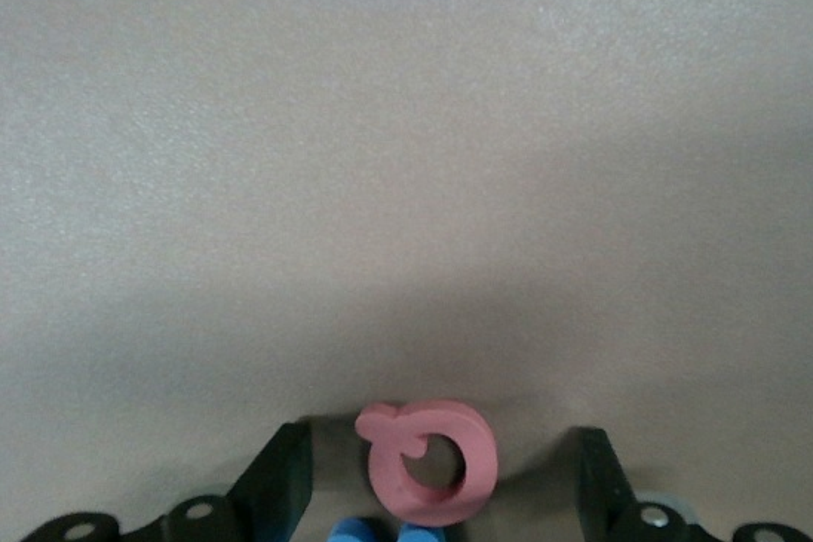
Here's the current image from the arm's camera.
### How far do the arm's fingertips sit from the red round letter seen at column 430, row 462?
1.4 centimeters

